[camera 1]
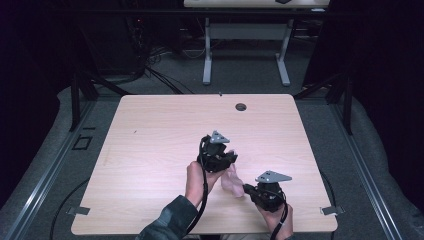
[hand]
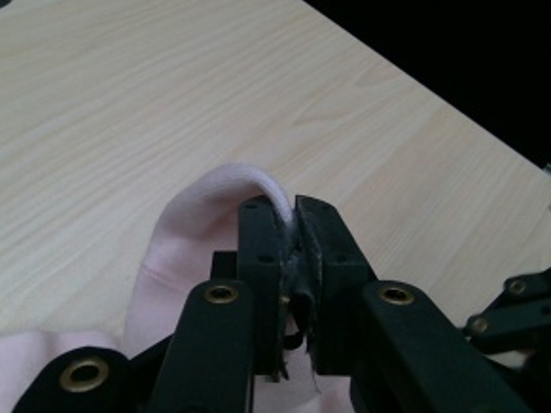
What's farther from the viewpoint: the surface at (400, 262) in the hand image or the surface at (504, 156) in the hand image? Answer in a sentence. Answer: The surface at (504, 156) in the hand image is further.
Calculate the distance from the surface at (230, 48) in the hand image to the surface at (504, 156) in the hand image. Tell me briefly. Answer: Around 0.256 m.
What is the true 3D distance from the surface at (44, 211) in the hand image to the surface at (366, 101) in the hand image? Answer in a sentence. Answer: The distance is about 0.268 m.
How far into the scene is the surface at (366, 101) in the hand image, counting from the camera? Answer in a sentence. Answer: It's roughly 0.363 m from the lens.
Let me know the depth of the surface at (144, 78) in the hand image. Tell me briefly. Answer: Roughly 0.313 m.
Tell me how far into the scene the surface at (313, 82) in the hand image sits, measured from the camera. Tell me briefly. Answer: Depth: 0.359 m.
